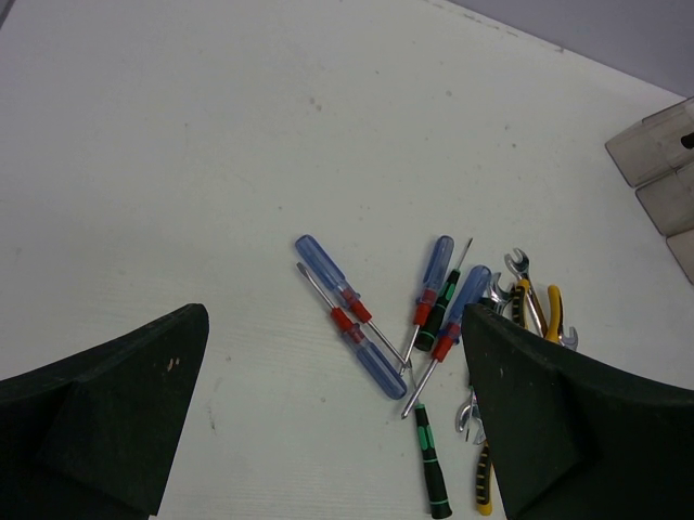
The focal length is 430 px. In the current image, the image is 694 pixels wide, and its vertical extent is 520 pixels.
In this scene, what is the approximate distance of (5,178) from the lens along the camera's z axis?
352 millimetres

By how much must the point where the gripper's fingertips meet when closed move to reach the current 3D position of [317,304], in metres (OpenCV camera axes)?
(-0.025, 0.021, 0.255)

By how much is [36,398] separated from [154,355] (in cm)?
4.0

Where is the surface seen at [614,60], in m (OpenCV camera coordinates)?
(0.411, -0.320, 0.650)

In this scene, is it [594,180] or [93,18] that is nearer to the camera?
[93,18]

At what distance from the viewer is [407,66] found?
1.708 feet

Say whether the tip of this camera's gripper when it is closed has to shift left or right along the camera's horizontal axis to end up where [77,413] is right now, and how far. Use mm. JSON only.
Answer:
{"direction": "left", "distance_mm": 45}

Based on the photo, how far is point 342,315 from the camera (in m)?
0.395

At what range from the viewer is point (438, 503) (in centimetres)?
37.7

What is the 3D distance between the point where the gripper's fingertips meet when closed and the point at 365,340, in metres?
0.253

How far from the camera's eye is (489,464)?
16.09 inches

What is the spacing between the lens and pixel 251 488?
0.347 m

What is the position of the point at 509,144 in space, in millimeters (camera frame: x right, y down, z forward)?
(203, -155, 537)

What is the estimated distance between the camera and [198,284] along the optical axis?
37.7 cm

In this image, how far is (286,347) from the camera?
0.386m

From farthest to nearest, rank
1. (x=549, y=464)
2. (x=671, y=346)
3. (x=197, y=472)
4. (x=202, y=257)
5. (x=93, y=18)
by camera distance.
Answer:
(x=671, y=346)
(x=93, y=18)
(x=202, y=257)
(x=197, y=472)
(x=549, y=464)

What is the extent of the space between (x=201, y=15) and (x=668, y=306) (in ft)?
2.188

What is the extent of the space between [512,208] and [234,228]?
0.326m

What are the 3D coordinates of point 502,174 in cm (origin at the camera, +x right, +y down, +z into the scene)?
(18.9, -11.2, 52.0)

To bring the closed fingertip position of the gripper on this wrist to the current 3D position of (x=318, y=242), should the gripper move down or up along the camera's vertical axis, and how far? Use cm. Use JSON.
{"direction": "up", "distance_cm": 4.0}

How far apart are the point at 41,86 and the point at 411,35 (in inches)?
16.31

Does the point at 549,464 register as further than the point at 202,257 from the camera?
No

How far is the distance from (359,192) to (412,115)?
13.0 centimetres

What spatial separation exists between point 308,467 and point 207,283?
0.184 metres

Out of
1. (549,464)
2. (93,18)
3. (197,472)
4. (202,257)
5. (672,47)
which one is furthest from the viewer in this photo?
(672,47)

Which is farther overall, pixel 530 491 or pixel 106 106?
pixel 106 106

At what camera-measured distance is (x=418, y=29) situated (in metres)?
0.544
